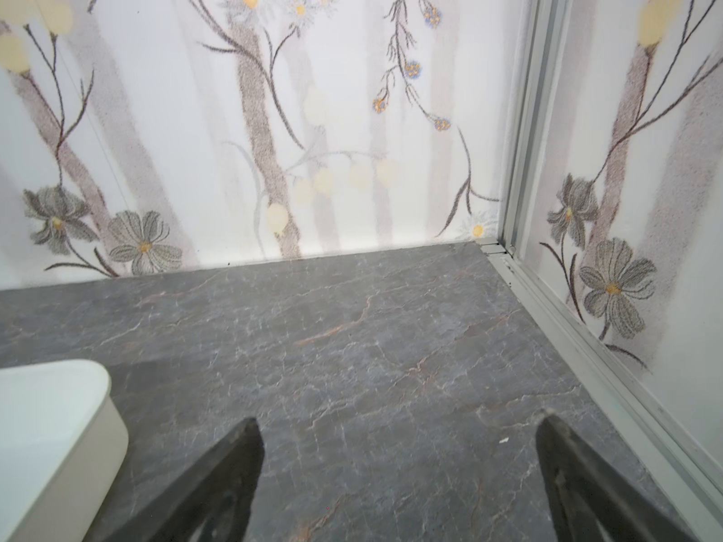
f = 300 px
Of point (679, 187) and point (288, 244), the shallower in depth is point (679, 187).
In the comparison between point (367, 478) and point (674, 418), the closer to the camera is point (367, 478).
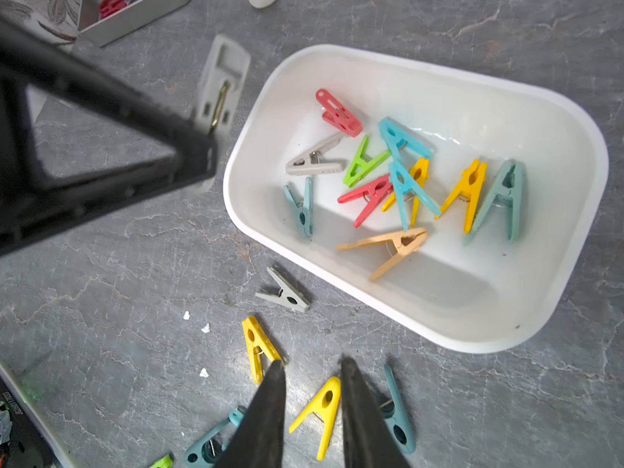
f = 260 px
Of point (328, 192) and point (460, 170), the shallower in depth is point (460, 170).
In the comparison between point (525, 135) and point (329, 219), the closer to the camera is point (525, 135).
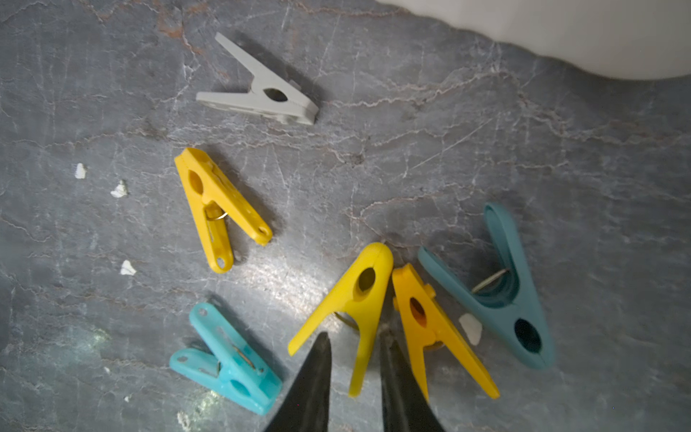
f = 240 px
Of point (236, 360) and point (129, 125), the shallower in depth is point (236, 360).
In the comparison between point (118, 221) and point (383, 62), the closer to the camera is point (383, 62).
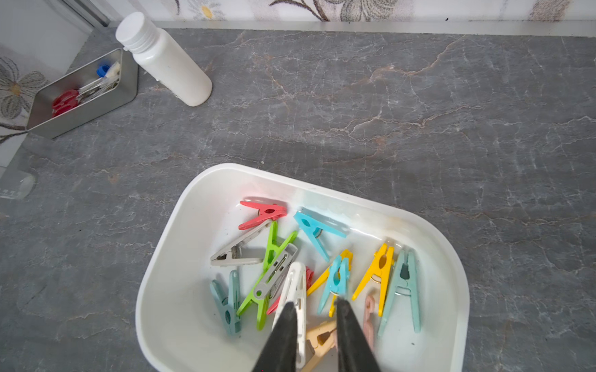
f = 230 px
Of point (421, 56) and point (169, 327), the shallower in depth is point (169, 327).
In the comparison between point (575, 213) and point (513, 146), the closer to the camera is point (575, 213).
